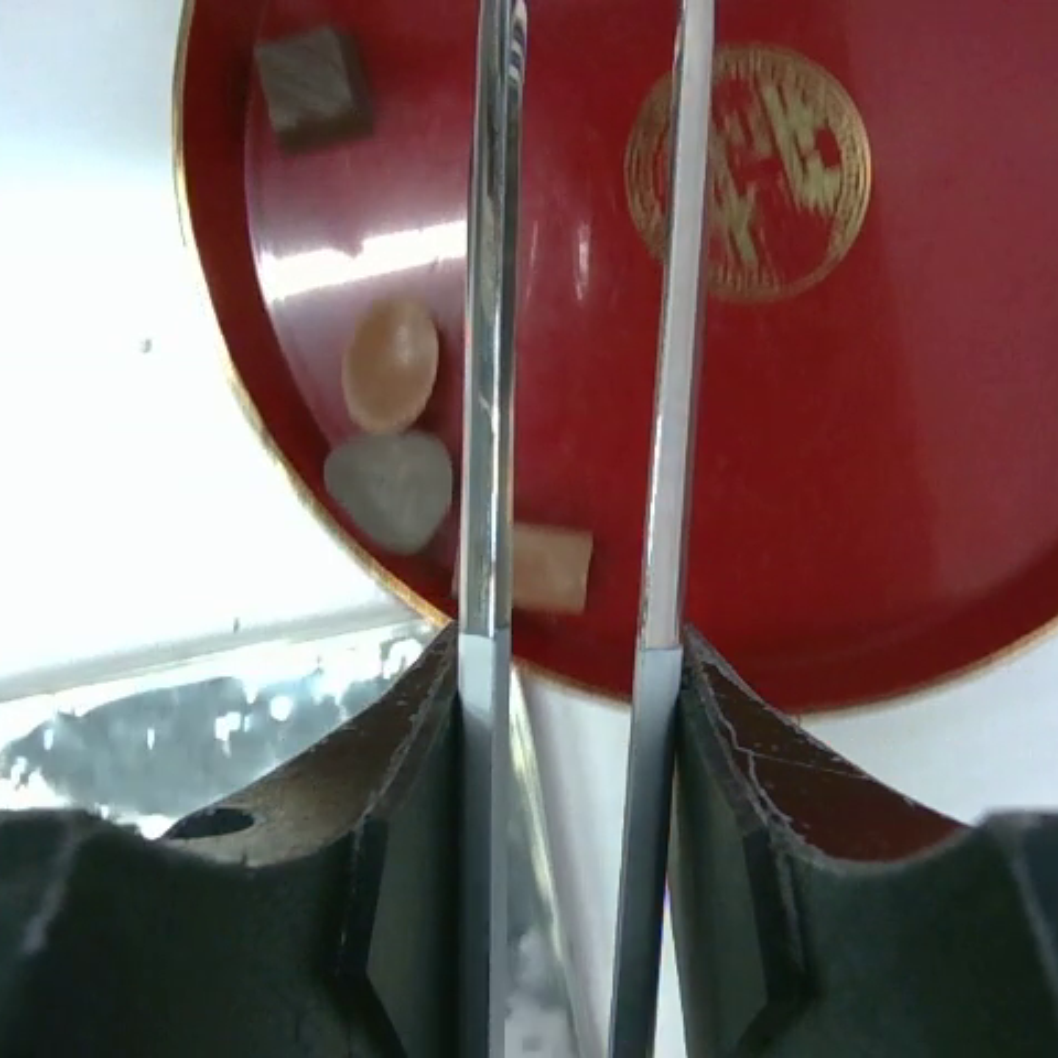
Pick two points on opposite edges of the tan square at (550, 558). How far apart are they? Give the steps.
True size ~ 2.3 cm
Edges: (545, 614), (554, 528)
Apparent size = sqrt((554 - 545)**2 + (614 - 528)**2) = 86 px
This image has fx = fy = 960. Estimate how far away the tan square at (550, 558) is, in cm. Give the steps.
Distance from the camera = focal length * true size / apparent size = 960 * 2.3 / 86 = 25.7 cm
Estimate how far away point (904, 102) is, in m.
0.269
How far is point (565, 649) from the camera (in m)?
0.262
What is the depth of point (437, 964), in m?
0.085
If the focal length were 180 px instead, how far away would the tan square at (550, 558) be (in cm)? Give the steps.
Distance from the camera = focal length * true size / apparent size = 180 * 2.3 / 86 = 4.8 cm
